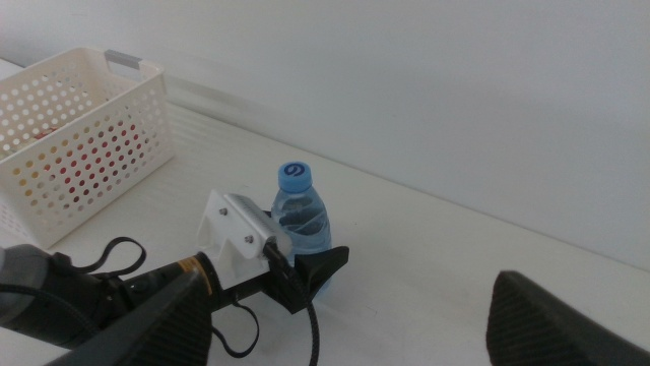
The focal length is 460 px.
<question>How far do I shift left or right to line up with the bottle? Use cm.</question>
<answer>left by 3.2 centimeters</answer>
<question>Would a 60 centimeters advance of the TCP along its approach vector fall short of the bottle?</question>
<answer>no</answer>
